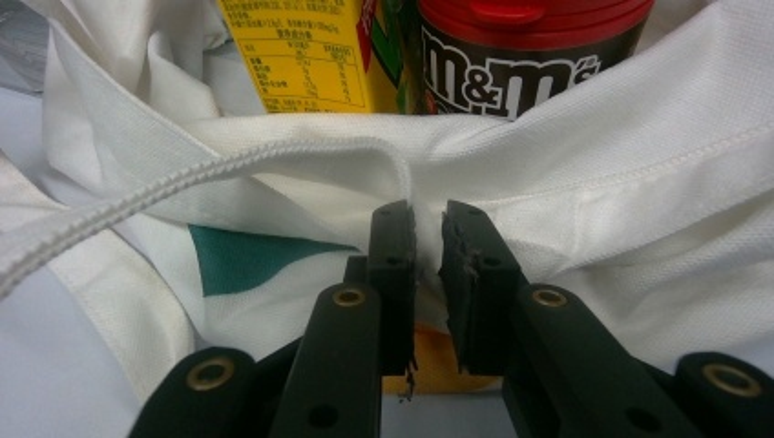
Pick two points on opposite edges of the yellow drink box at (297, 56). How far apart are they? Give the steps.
Real size ≈ 5.0 cm
Edges: (241, 56), (402, 56)
Size in the image = 402 - 241 = 161 px
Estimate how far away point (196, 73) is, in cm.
19.9
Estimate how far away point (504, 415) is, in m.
0.103
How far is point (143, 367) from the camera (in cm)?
10.9
